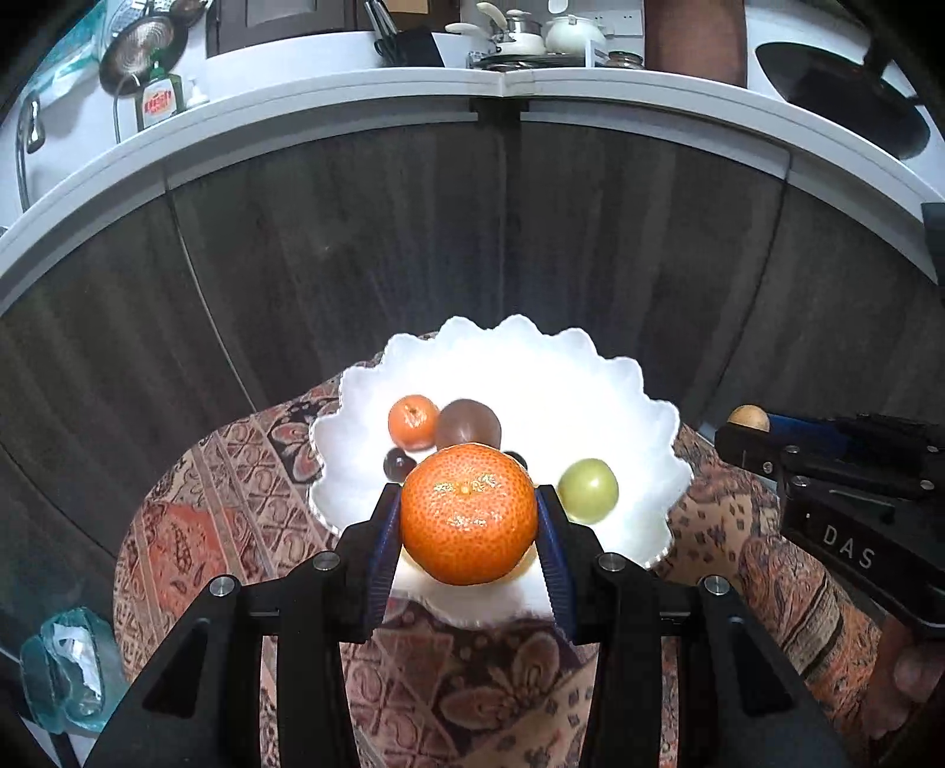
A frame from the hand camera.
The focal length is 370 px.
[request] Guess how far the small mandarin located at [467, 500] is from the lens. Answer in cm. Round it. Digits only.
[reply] 10
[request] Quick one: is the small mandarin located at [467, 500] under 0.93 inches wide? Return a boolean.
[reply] false
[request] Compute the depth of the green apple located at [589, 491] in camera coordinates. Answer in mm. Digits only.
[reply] 238
